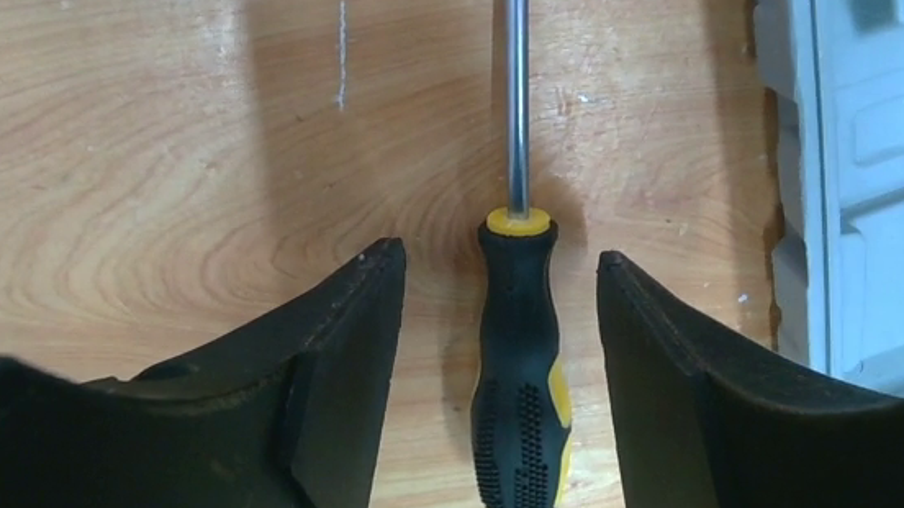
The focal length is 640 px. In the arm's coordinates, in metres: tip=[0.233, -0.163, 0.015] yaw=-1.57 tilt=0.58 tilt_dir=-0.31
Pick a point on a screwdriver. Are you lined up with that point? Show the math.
Screwdriver: at (519, 405)
Going straight down, the gripper lands at: (496, 260)
Offset right in the image ≈ 0.004 m
Offset up in the image ≈ -0.030 m
Image right, in the arm's axes = (cos(yaw), sin(yaw)) = (cos(-1.57), sin(-1.57)) = (0.001, -1.000)
Image up, in the arm's axes = (-sin(yaw), cos(yaw)) = (1.000, 0.001)
Move = offset right * image right + offset up * image up = 0.004 * (0.001, -1.000) + (-0.030) * (1.000, 0.001) = (-0.030, -0.004) m
Target = tip + move = (0.233, -0.163) + (-0.030, -0.004) = (0.203, -0.167) m
Length of the move = sqrt((-0.030)^2 + (-0.004)^2) = 0.030 m
Lined up (within 0.02 m)? 0.030 >= 0.02, so no
